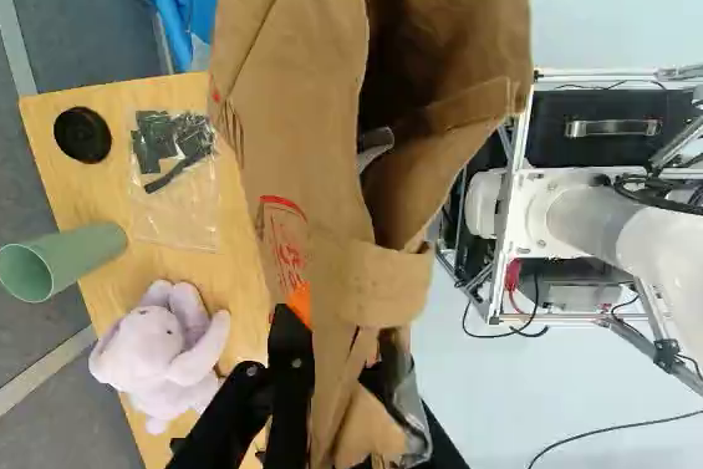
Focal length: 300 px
If the robot was trying to centre the pink plush toy, did its aim overshoot to the left? Format: JSON
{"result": "no"}

If objects in the photo were listed from top to bottom, which of the pink plush toy or the green cup would come later? Format: JSON
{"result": "the pink plush toy"}

To line the green cup up vertically with the pink plush toy in the picture, must the green cup slide to the left? Format: JSON
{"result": "no"}

Zoomed in at the bottom of this image and scrolling up, which of the green cup or the pink plush toy comes into view first? Format: JSON
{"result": "the pink plush toy"}

